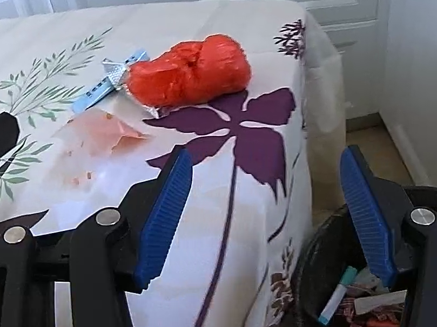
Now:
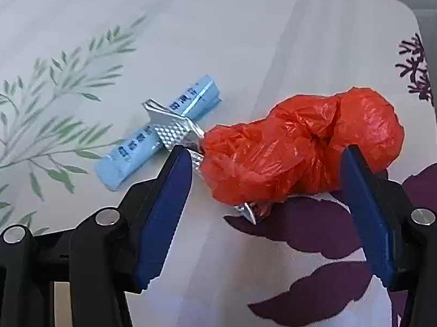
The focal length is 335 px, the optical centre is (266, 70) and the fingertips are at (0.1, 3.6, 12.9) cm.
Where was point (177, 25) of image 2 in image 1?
[132, 30]
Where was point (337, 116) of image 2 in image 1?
[200, 48]
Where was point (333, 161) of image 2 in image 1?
[199, 74]
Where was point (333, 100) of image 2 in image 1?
[200, 41]
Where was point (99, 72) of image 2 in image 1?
[77, 61]
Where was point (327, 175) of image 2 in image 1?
[198, 83]
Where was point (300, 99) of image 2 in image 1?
[182, 43]
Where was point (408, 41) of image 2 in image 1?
[290, 24]
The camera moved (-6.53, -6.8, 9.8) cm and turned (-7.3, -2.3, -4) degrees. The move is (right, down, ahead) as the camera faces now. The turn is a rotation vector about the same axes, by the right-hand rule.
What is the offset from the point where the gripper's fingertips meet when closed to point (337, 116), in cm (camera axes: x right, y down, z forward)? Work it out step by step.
Same point in image 1: (200, 48)
Lens distortion: small
Corrected for the turn = (200, 48) rotated by (7.3, 2.3, 4) degrees = (216, 1)
Shift in x = 216 - 337 = -121 px
Pixels from centre = 216 - 266 = -50 px
Depth = (focal length * move right - pixels from centre * move ahead) / shift = (335 * (-6.53) - (-50) * 9.8) / (-121) = (-2187.55 - (-490)) / (-121) = -1697.55 / (-121) = 14.0 cm
Right of the camera ≈ 3.1 cm
Down from the camera ≈ 2.0 cm
From the fingertips = (right, down, depth) - fingertips = (3.1, 2.0, 14.0) - (0.1, 3.6, 12.9) = (3.0, -1.6, 1.1) cm
Between the fingers? maybe
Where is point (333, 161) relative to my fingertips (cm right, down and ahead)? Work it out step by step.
Same point in image 1: (199, 74)
Lens distortion: small
Corrected for the turn = (199, 74) rotated by (7.3, 2.3, 4) degrees = (214, 27)
Shift in y = 27 - 161 = -134 px
Pixels from centre = 27 - 70 = -43 px
Depth = (focal length * move down - pixels from centre * move ahead) / shift = (335 * (-6.8) - (-43) * 9.8) / (-134) = (-2278 - (-421.4)) / (-134) = -1856.6 / (-134) = 13.9 cm
Right of the camera ≈ 2.9 cm
Down from the camera ≈ 4.0 cm
From the fingertips = (right, down, depth) - fingertips = (2.9, 4.0, 13.9) - (0.1, 3.6, 12.9) = (2.8, 0.4, 1.0) cm
Between the fingers? maybe
